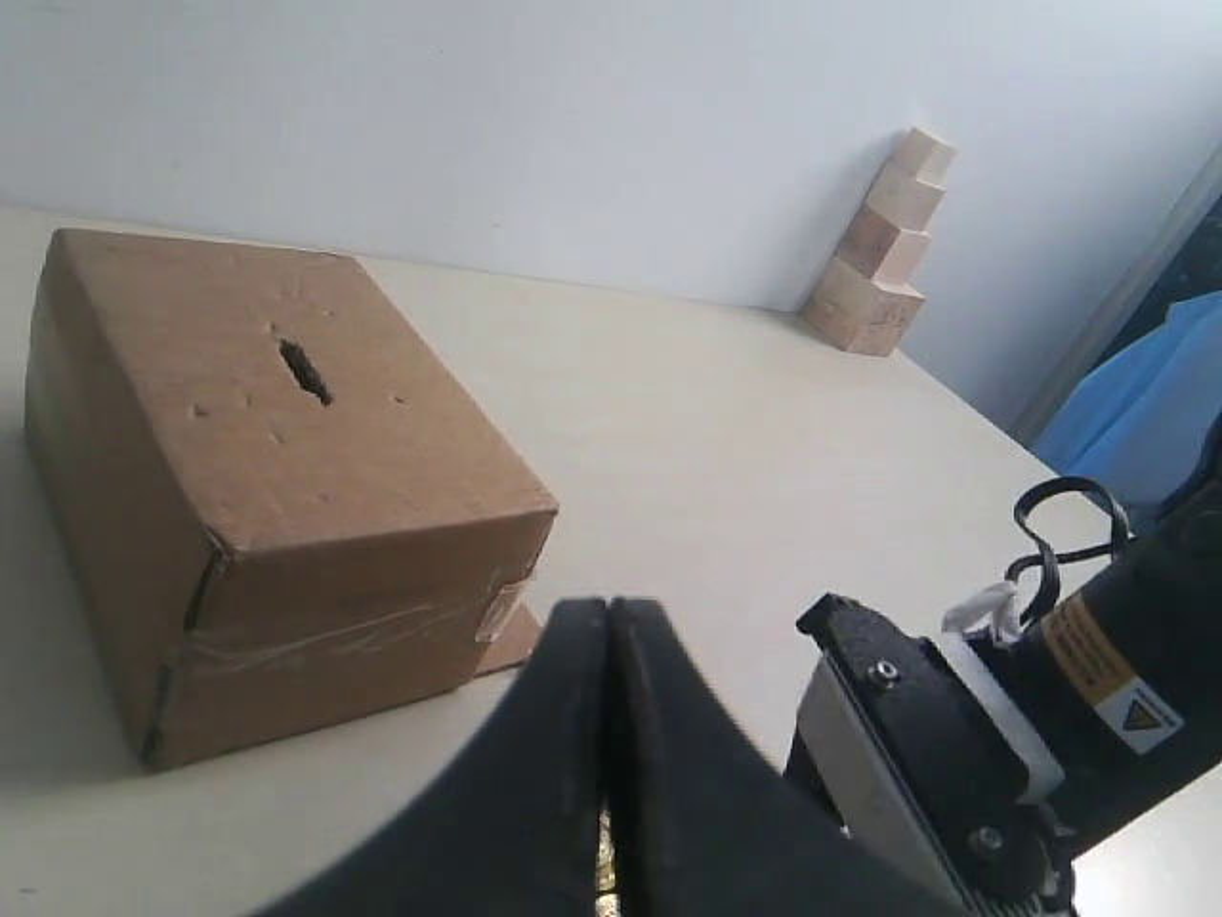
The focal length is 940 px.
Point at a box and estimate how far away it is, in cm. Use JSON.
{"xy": [268, 478], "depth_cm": 30.5}
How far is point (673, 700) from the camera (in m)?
0.090
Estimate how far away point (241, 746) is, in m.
0.336
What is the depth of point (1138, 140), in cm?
120.3
